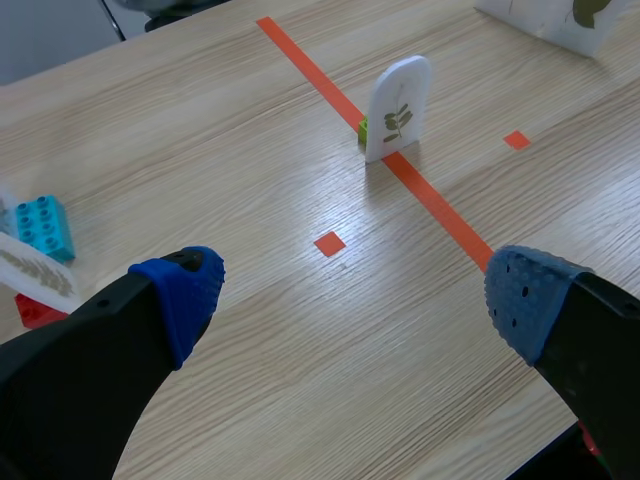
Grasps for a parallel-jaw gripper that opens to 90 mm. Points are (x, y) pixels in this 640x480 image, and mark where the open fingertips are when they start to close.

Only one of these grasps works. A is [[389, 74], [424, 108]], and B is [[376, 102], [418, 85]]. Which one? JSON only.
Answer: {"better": "A", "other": "too_narrow"}

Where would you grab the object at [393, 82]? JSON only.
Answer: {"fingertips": [[361, 86], [436, 104]]}

